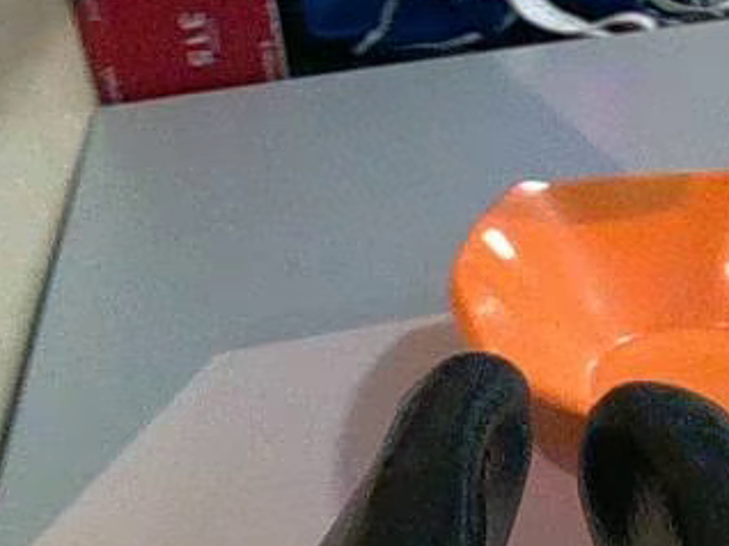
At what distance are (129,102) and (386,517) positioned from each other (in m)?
0.807

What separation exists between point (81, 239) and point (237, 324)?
161mm

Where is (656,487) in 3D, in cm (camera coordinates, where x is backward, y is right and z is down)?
(-7.6, 2.5, 1.8)

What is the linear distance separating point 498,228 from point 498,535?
0.950 ft

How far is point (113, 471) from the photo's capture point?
13.95 inches

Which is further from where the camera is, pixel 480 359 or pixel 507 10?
pixel 507 10

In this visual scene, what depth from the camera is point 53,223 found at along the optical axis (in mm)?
573

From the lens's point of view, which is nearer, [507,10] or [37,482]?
[37,482]

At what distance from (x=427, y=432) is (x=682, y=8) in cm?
94.6

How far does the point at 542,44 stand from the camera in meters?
0.910

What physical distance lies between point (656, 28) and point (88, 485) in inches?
27.71

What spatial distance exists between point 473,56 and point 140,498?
1.966 ft

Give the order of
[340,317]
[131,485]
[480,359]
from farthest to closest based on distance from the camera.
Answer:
[340,317] → [131,485] → [480,359]

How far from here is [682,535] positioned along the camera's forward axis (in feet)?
0.223

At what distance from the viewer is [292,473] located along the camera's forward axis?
0.338m

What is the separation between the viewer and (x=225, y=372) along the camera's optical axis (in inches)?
16.07

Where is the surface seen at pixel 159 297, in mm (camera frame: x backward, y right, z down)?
(-482, -101, 13)

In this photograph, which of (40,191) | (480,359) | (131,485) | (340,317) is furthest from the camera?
(40,191)

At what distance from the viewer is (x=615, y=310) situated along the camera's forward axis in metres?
0.373

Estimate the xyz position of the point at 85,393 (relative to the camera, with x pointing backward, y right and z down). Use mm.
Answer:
(-407, -116, 52)

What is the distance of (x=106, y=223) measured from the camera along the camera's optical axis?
1.906 ft

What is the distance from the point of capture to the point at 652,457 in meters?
0.079

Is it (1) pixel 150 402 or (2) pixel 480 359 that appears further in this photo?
(1) pixel 150 402
